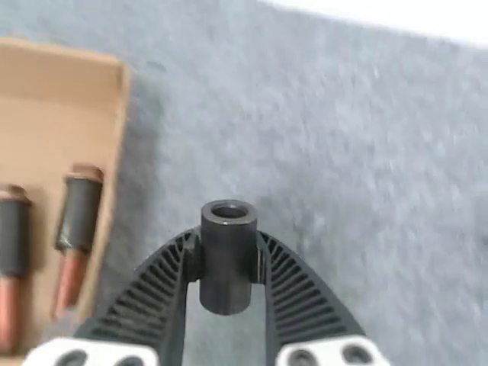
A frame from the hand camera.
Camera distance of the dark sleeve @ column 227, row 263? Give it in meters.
Looks like 0.111 meters.

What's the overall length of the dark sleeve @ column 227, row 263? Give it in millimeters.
I make the dark sleeve @ column 227, row 263 about 39 millimeters.

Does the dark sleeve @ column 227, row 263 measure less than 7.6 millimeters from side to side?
no

